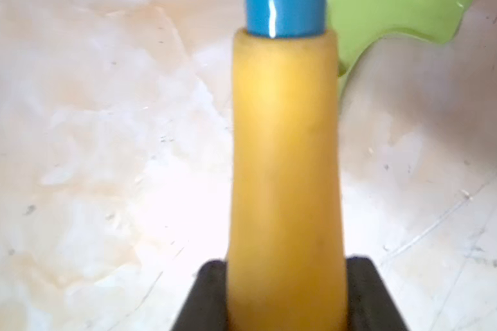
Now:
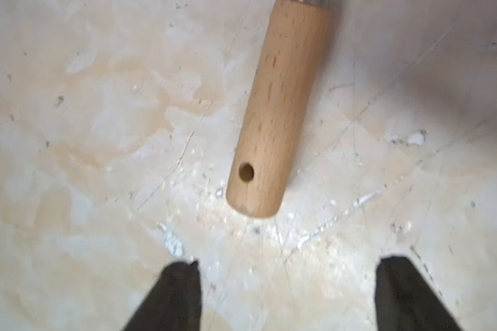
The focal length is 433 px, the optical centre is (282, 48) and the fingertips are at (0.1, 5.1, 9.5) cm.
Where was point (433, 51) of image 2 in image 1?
[416, 243]
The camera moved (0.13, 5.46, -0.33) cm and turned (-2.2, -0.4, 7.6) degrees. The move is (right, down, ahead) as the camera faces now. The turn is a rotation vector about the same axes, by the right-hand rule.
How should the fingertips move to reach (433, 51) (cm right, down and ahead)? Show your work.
Same point in image 1: (416, 243)
Lens distortion: small, but non-square pixels can throw off triangulation
Estimated depth ≈ 17.0 cm
Right of the camera = (x − centre x) × depth ÷ focal length = (433 − 282) × 17.0 ÷ 433 = 5.9 cm
Down from the camera = (y − centre y) × depth ÷ focal length = (51 − 48) × 17.0 ÷ 433 = 0.1 cm
From the fingertips = (right, down, depth) − fingertips = (5.9, 0.1, 17.0) − (0.1, 5.1, 9.5) = (5.8, -5.0, 7.5) cm
Would the fingertips close on that exact spot? no
